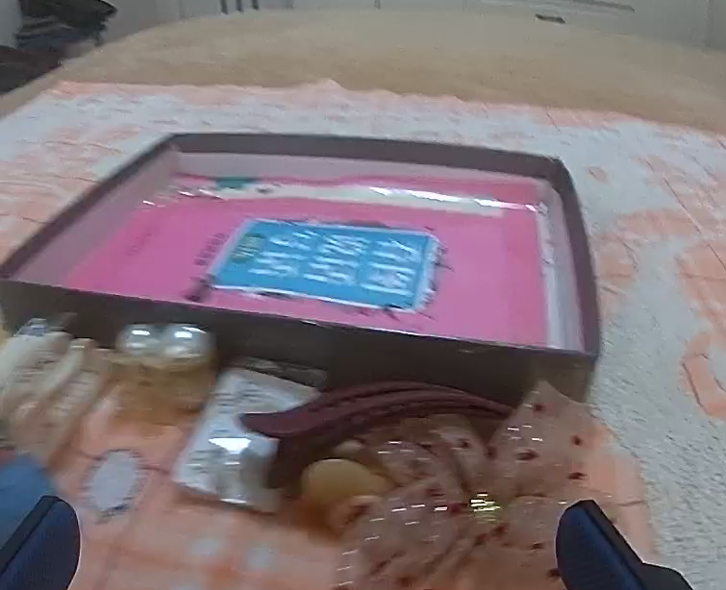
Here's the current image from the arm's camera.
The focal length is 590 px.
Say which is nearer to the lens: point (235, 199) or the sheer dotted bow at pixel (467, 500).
The sheer dotted bow at pixel (467, 500).
